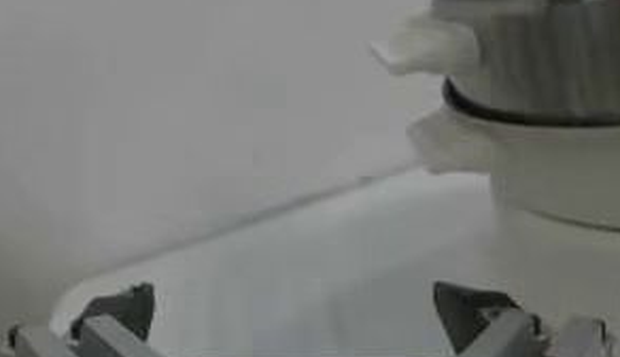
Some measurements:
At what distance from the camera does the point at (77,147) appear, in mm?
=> around 717 mm
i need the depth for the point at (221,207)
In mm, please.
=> around 753 mm
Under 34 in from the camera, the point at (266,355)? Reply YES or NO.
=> YES
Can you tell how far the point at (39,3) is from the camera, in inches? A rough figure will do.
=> around 26 in
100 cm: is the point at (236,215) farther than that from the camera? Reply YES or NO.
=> NO
